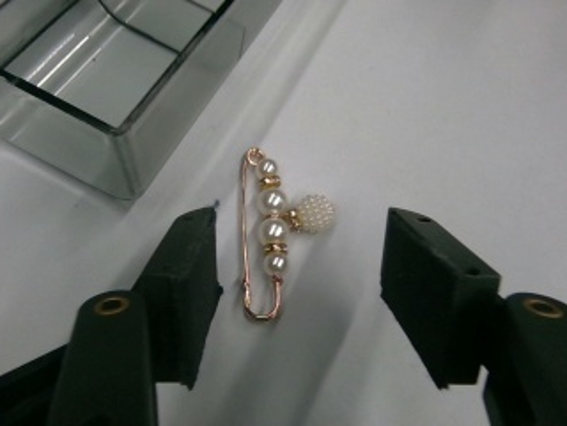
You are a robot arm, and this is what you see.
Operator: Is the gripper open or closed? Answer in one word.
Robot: Open
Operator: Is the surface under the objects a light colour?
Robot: Yes, it is whitish.
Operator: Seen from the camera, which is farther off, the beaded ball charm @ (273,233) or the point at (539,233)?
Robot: the point at (539,233)
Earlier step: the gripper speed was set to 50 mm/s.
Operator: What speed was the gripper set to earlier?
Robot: The gripper speed was set to 50 mm/s.
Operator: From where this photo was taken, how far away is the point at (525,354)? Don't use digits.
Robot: two inches
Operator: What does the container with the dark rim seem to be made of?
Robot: It seems to be made of clear plastic or glass.
